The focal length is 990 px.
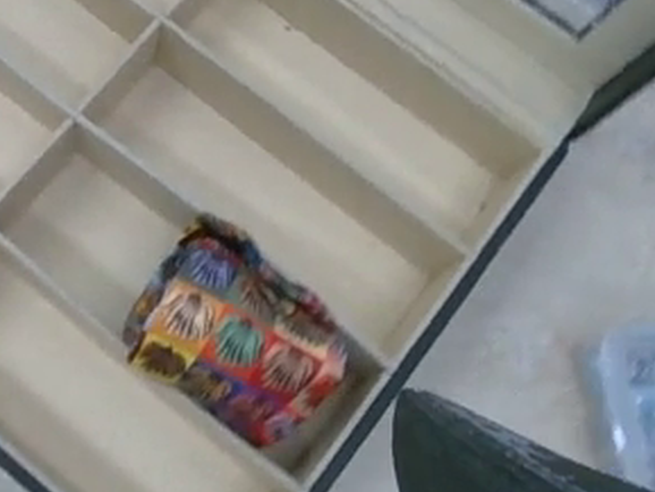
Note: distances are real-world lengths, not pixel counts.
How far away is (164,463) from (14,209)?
0.407 feet

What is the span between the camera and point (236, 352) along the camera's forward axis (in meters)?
0.360

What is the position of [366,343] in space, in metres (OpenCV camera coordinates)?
(0.013, 0.038, 0.409)

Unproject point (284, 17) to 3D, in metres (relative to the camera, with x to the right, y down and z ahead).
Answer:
(-0.021, -0.109, 0.469)

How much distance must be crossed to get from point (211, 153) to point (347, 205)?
0.065 metres

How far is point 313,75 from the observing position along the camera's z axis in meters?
0.465

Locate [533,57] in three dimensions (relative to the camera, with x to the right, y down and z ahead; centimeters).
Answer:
(8.5, -8.1, 44.3)

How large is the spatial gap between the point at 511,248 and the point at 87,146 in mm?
200

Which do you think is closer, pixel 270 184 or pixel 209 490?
pixel 209 490

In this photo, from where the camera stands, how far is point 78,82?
1.435ft

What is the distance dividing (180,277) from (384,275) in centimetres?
12.0

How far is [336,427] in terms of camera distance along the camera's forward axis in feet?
1.345

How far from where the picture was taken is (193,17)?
456 millimetres

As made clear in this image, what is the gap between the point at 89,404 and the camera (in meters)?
0.412

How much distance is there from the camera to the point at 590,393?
468 millimetres

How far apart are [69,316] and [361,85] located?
0.174 metres

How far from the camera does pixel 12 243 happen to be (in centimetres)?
41.6

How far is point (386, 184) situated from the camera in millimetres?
459

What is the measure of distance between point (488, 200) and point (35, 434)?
22.1cm
